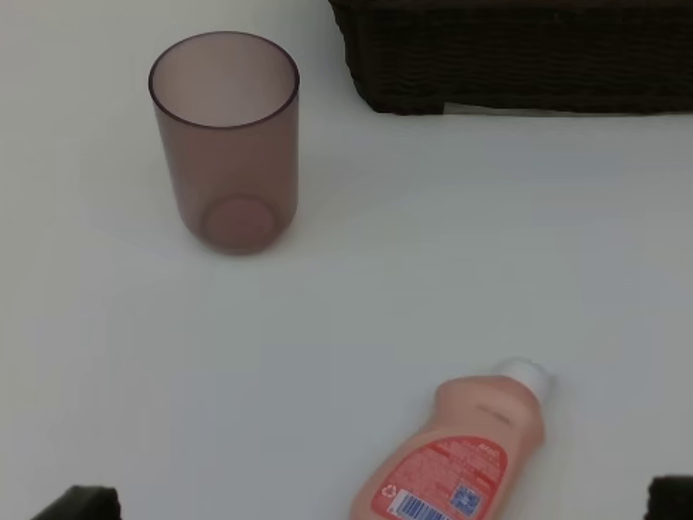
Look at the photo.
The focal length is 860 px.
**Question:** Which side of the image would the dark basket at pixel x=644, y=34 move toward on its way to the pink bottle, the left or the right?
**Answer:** Left

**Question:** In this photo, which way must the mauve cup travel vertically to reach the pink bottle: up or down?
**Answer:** Down

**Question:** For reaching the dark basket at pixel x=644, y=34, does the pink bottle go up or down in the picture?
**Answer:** Up

